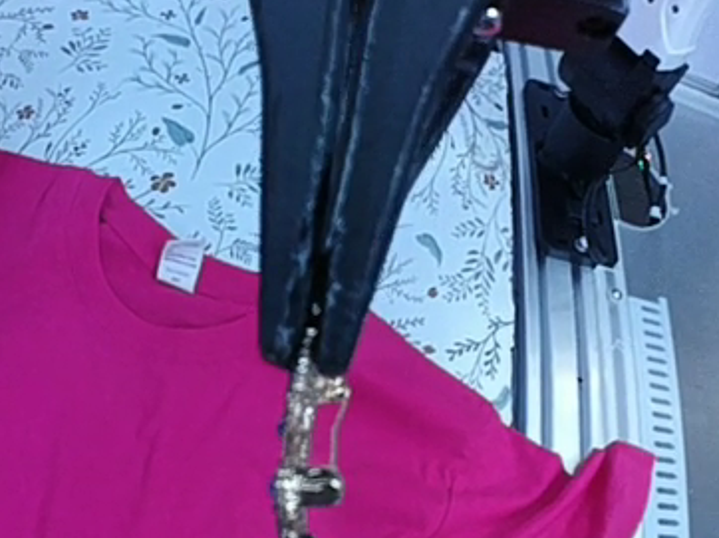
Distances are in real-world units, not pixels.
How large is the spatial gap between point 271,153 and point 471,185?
1.501 ft

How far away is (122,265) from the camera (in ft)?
1.306

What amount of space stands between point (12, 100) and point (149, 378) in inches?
10.04

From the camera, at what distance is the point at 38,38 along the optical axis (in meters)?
0.498

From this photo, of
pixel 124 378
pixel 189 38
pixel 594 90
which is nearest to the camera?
pixel 124 378

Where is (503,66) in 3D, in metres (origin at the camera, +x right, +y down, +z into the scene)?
(0.140, -0.191, 0.620)

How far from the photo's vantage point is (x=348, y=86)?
0.077m

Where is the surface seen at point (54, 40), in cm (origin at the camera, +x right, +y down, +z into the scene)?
(-25.2, -19.0, 50.1)

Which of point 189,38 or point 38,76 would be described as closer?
point 38,76

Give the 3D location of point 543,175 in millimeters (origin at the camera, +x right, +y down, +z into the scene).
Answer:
(149, -74, 533)

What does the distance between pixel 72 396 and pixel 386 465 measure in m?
0.180

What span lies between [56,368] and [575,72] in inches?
15.63

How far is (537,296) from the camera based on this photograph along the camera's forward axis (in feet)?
1.558

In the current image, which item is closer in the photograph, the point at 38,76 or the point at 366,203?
the point at 366,203

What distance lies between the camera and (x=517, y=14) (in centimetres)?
12.1

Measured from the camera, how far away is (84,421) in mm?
344

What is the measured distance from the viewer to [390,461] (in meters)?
0.376

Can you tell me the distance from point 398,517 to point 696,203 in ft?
1.355

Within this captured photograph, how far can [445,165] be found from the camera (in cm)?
52.4

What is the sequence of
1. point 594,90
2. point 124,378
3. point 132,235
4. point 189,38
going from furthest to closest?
1. point 189,38
2. point 594,90
3. point 132,235
4. point 124,378

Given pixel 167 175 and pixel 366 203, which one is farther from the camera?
pixel 167 175

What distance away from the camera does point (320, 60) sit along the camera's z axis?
0.242 ft

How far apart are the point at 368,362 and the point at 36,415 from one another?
7.56 inches
